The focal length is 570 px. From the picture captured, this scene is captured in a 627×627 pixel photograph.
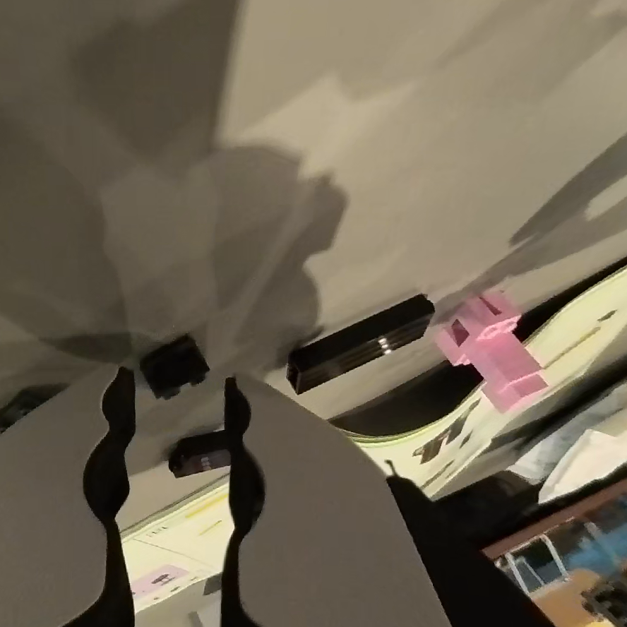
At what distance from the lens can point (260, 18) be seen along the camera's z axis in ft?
0.310

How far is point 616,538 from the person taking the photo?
465.2 cm

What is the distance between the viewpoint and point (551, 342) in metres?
0.304

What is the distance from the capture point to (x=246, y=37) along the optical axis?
0.313 ft

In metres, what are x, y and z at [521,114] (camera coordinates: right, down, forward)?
(0.043, -0.042, 0.154)

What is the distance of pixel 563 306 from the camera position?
0.294 meters

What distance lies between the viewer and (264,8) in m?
0.094

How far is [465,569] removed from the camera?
0.079 metres

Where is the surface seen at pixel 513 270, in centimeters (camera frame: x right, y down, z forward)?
(6.5, -1.1, 22.6)

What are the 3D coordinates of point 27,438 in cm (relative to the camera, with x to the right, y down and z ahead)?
(-5.0, 2.2, 8.9)

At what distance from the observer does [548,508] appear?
210.1 cm

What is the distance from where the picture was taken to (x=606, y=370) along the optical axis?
47.9 centimetres
